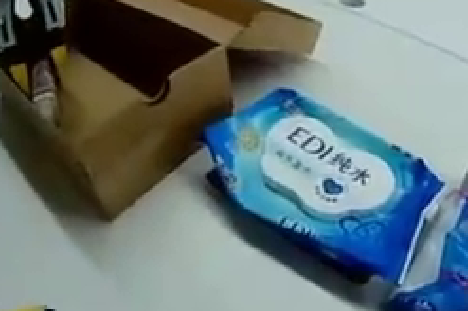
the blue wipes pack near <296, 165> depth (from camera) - 30.2 cm
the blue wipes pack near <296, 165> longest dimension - 17.3 cm
